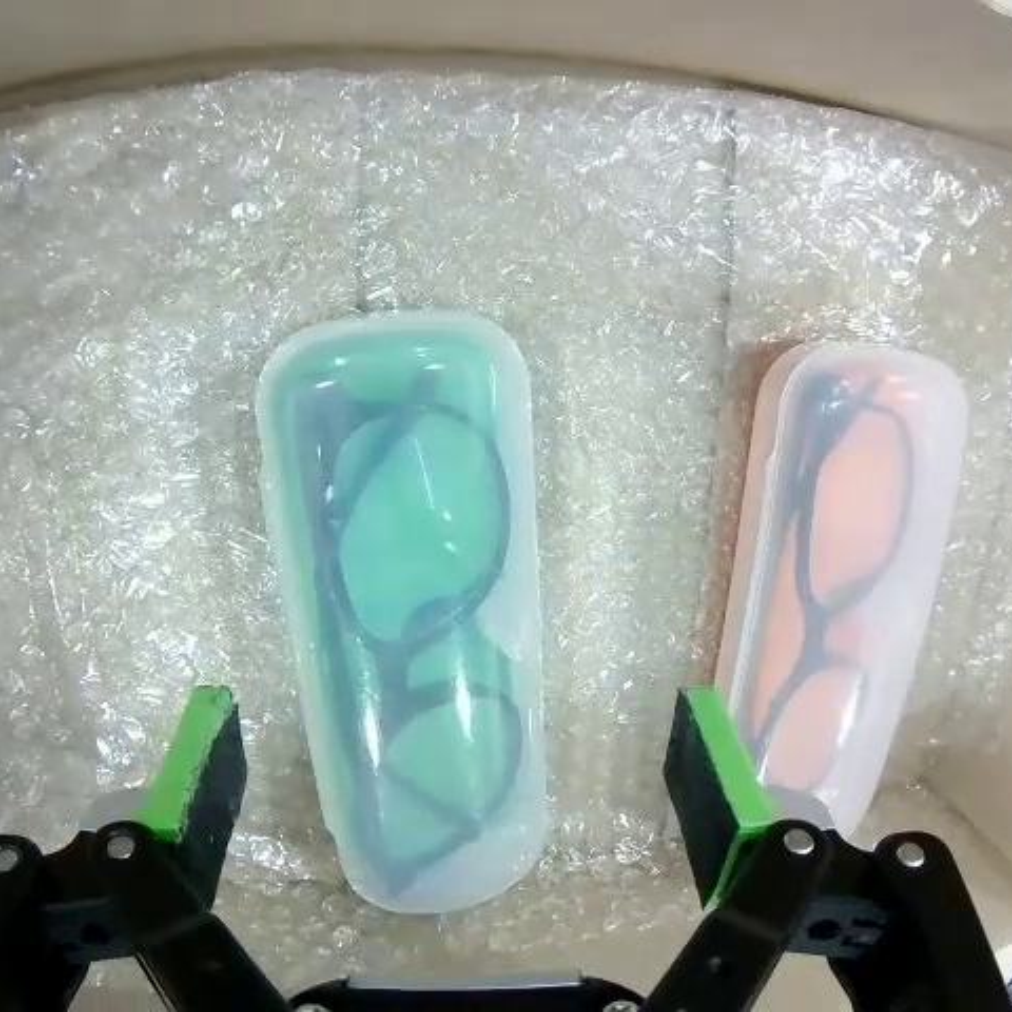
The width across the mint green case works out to 6.3 centimeters.
